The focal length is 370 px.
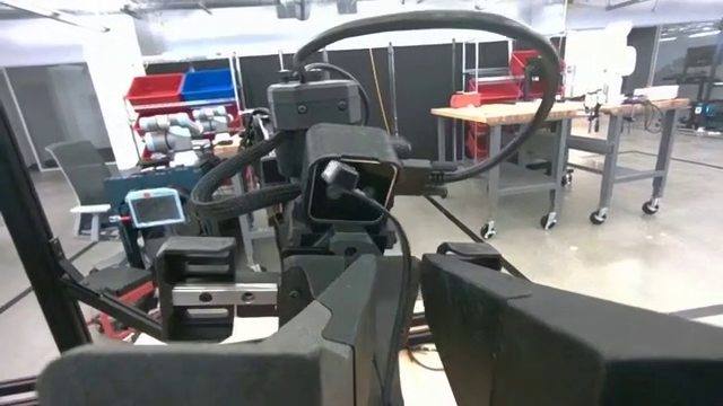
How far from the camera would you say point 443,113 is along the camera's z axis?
11.794 ft

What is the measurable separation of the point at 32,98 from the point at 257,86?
2.66 metres

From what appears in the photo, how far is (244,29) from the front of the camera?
472.1cm

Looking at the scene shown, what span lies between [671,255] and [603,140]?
39.78 inches

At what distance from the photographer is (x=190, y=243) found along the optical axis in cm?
19.2

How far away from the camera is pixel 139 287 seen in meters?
2.12

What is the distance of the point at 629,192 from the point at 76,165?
491.0 cm

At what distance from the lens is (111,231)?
2584mm

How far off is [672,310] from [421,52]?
12.301 feet

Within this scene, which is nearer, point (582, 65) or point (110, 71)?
point (582, 65)

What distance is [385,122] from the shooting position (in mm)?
4720

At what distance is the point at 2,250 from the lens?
11.059 feet

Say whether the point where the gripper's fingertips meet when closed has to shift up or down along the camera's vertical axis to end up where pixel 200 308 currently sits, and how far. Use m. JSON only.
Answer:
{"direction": "down", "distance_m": 0.036}

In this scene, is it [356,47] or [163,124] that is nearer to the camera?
[163,124]

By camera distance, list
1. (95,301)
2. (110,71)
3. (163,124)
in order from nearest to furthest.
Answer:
(95,301)
(163,124)
(110,71)

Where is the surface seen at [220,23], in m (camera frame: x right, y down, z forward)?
(-1.837, -2.366, 4.697)

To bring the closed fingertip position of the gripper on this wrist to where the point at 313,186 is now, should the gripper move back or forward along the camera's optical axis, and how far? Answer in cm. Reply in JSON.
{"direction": "forward", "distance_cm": 8.4}

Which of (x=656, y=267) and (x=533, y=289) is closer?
(x=533, y=289)

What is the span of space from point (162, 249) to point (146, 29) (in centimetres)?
569.4

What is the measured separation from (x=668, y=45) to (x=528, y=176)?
149.20 inches

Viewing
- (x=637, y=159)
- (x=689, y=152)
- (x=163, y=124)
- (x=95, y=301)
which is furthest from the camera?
(x=689, y=152)

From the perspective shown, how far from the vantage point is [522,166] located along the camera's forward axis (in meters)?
3.58

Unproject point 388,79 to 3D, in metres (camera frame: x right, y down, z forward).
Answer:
(0.318, -1.594, 4.607)

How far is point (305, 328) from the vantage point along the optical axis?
0.06m

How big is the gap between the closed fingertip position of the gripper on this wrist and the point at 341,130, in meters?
0.11

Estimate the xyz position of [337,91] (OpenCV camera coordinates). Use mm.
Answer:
(-17, -74, 239)

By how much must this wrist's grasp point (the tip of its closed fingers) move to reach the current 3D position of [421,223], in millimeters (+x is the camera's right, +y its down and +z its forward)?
(544, 152, 3328)
